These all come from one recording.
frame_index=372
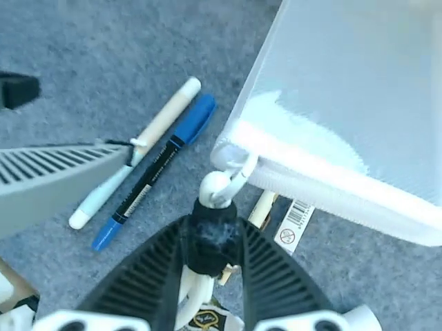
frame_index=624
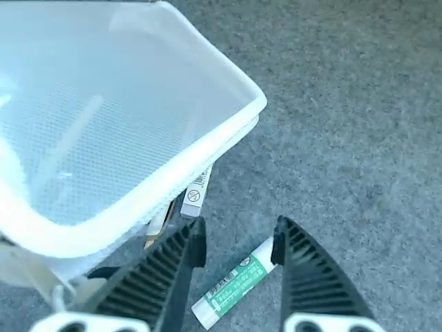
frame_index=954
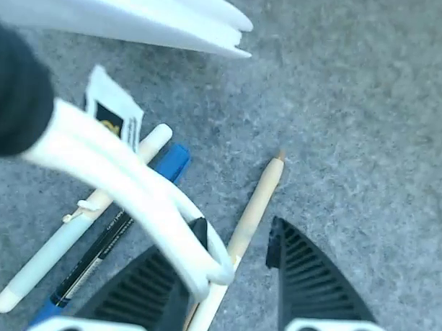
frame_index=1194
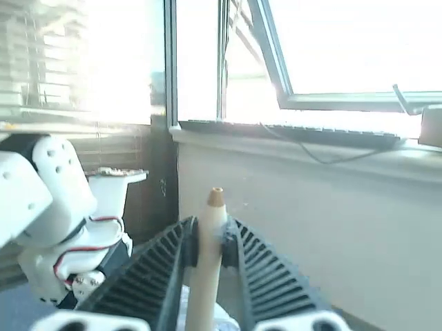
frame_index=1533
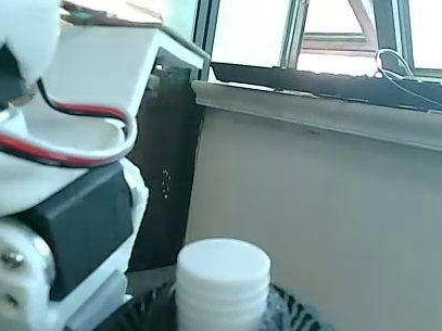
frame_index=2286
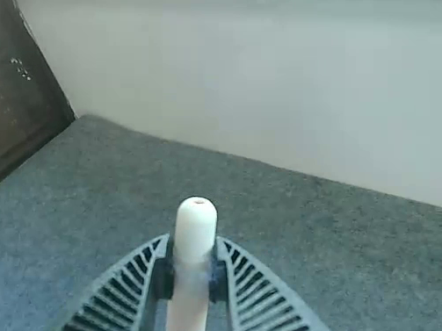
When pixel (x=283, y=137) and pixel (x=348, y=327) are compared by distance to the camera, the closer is pixel (x=348, y=327).
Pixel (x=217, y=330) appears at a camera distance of 385 mm.
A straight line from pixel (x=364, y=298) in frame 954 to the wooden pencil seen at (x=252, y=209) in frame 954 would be 86 mm long.
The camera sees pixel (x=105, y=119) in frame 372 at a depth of 246 mm.
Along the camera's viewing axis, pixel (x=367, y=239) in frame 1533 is 504 mm out.
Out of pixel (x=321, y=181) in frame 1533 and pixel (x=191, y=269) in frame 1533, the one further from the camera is pixel (x=321, y=181) in frame 1533.
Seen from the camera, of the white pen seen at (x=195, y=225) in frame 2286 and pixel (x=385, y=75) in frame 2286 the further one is pixel (x=385, y=75) in frame 2286.
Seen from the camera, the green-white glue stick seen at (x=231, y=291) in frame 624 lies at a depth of 230 mm.
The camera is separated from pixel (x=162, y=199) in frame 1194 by 855 mm.
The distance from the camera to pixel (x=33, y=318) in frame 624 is 232 mm.
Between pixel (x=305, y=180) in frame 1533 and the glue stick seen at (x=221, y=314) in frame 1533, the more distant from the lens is pixel (x=305, y=180) in frame 1533.
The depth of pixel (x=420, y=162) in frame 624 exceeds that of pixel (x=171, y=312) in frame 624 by 206 mm.
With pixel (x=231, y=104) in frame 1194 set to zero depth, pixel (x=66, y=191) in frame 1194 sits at -802 mm.
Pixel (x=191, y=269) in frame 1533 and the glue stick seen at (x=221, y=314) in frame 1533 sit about 12 mm from each other.
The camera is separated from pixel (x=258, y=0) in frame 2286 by 396 mm.
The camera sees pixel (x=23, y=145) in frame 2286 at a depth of 711 mm.
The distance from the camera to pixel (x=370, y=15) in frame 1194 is 774 mm.
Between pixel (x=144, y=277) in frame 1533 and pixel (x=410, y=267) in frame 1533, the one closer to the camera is pixel (x=410, y=267) in frame 1533.
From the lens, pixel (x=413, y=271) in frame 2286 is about 398 mm away.
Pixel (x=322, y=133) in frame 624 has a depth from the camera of 298 mm.
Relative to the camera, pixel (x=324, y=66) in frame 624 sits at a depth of 325 mm.
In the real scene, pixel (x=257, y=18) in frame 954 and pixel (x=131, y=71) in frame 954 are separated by 94 mm, point to point.
